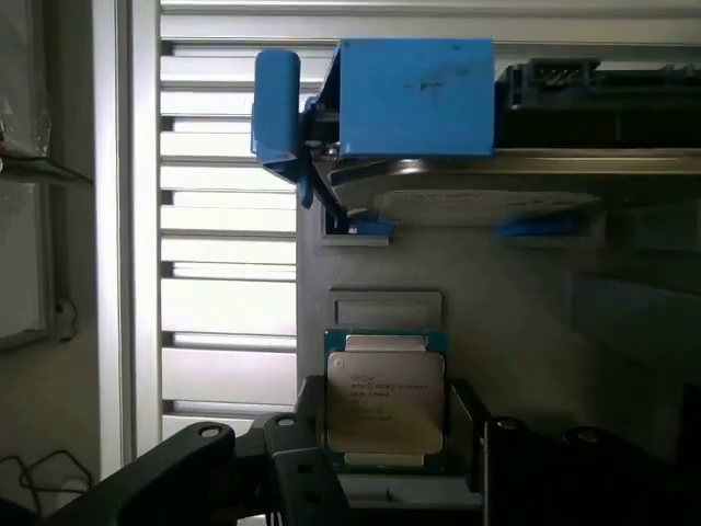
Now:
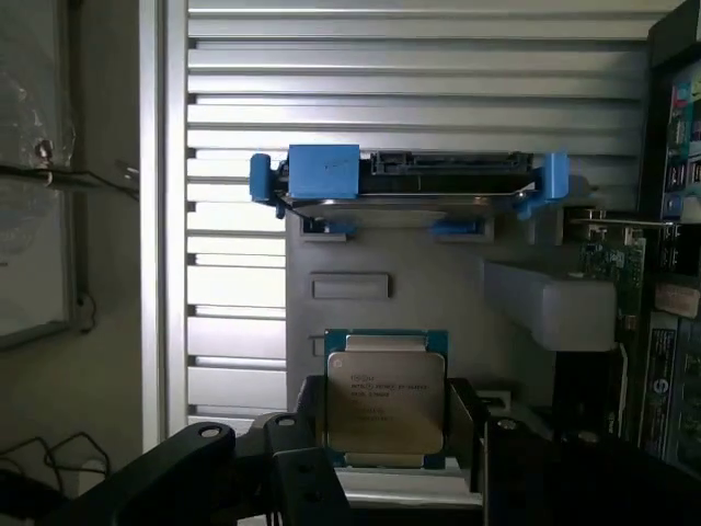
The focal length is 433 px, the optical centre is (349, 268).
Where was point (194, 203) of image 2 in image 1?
[170, 192]
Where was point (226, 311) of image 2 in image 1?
[214, 340]
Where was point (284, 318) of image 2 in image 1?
[294, 348]
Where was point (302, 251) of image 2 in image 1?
[320, 259]
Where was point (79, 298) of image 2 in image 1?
[57, 304]
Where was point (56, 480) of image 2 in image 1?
[33, 502]
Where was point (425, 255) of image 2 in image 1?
[490, 265]
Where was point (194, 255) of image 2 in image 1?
[170, 264]
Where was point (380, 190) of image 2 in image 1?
[534, 141]
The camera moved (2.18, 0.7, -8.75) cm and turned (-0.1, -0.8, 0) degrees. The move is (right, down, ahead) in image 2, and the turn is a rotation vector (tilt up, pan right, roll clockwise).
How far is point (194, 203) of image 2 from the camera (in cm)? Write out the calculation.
In image 1: (170, 192)
Lens distortion: small
Without the rotation = (170, 192) rotated by (0.1, 0.8, 0) degrees = (177, 192)
Disparity in x = 177 - 194 = -17 px
Pixels from centre = 177 - 349 = -172 px
Depth = (focal length * move right - pixels from centre * move ahead) / disparity = (433 * 2.18 - (-172) * (-8.75)) / (-17) = (943.94 - 1505) / (-17) = -561.06 / (-17) = 33.0 cm
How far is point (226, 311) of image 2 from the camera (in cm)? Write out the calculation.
In image 1: (214, 340)
Lens distortion: small
Without the rotation = (214, 340) rotated by (0.1, 0.8, 0) degrees = (221, 339)
Disparity in y = 339 - 311 = 28 px
Pixels from centre = 339 - 268 = 71 px
Depth = (focal length * move down - pixels from centre * move ahead) / disparity = (433 * 0.7 - 71 * (-8.75)) / 28 = (303.1 - (-621.25)) / 28 = 924.35 / 28 = 33.0 cm
